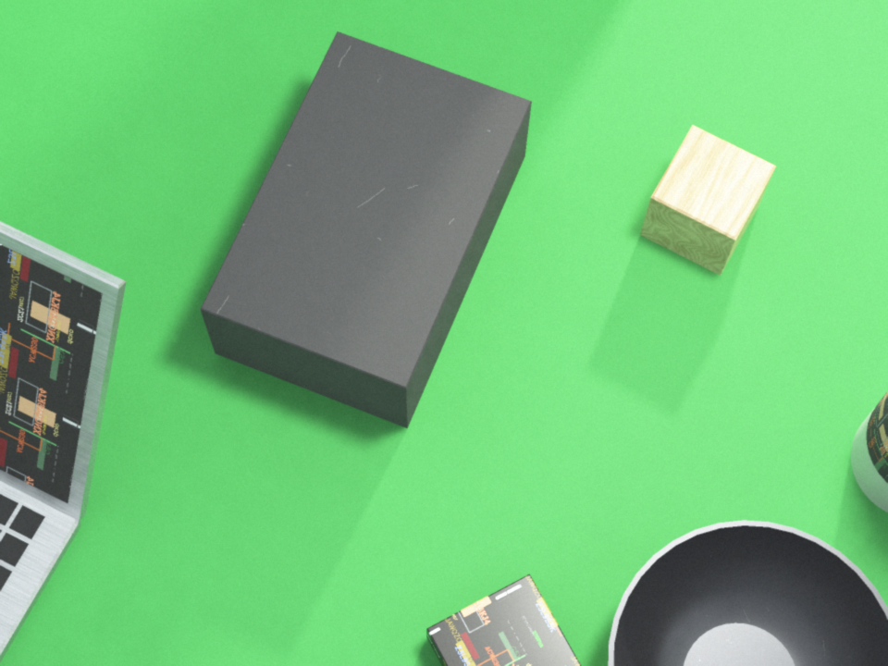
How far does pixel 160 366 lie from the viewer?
3.512 feet

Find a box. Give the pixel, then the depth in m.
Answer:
(368, 228), 1.021 m

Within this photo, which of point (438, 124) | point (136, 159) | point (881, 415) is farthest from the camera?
point (136, 159)

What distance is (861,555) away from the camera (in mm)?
1031

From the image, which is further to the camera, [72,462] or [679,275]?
[679,275]

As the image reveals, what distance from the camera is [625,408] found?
1064mm

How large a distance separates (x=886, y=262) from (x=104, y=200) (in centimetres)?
51.9

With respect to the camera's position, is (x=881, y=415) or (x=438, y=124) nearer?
(x=881, y=415)

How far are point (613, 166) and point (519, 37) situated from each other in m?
0.12

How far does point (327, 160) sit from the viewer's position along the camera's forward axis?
1038mm

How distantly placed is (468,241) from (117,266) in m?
0.24

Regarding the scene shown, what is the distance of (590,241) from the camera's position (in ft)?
3.63

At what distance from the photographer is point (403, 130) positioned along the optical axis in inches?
41.16

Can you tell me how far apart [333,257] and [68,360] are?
0.560 ft

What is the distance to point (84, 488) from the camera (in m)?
1.00

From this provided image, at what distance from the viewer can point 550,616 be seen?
3.235 feet

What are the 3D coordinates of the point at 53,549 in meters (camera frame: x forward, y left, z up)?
(1.015, 0.237, -0.132)

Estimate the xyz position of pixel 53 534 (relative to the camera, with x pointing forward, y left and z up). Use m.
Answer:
(1.018, 0.238, -0.123)
